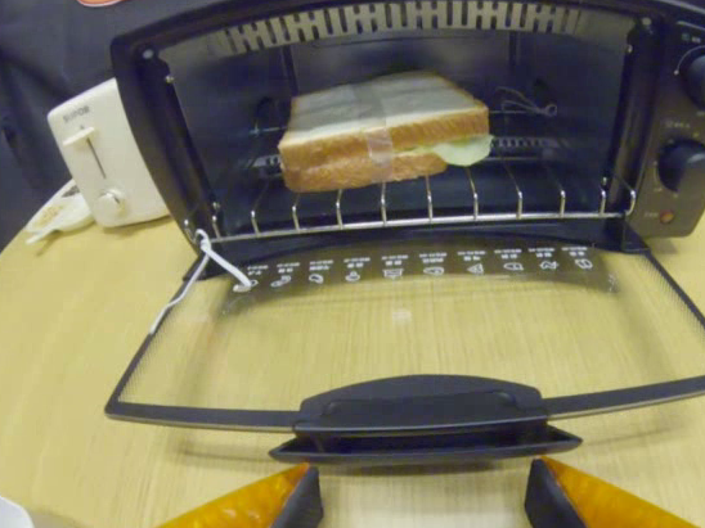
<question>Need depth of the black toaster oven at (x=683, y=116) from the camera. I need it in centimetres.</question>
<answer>15.4cm</answer>
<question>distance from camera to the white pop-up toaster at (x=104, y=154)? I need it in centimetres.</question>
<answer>30.7cm</answer>
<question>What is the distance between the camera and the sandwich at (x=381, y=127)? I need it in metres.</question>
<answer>0.184m</answer>
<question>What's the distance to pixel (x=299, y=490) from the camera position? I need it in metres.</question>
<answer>0.120m</answer>
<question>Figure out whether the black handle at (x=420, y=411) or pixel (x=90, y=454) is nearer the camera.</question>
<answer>the black handle at (x=420, y=411)</answer>
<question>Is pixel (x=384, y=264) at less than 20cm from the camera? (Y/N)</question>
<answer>N</answer>
